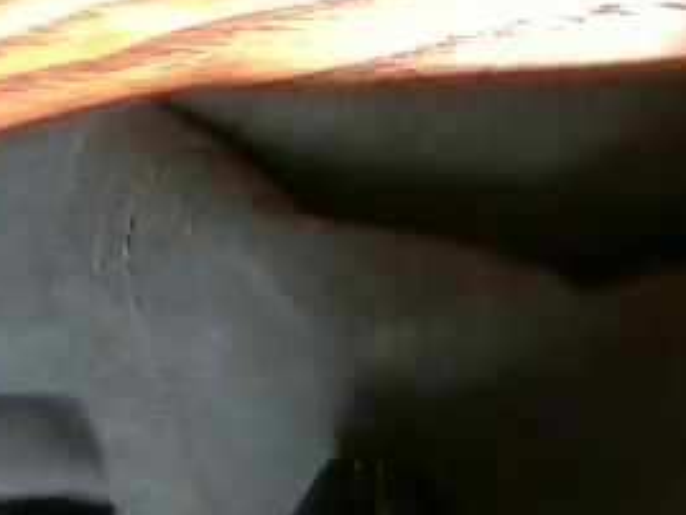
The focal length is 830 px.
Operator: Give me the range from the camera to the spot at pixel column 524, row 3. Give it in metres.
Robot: Close to 0.101 metres.
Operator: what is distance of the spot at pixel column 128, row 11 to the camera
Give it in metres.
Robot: Looks like 0.126 metres.
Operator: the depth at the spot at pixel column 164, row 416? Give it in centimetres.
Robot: Roughly 13.4 centimetres.
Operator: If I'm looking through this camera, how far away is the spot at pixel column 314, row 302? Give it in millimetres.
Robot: About 114 millimetres.
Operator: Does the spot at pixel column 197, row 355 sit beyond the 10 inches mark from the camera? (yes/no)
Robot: no
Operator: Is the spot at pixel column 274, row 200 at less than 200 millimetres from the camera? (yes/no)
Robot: yes
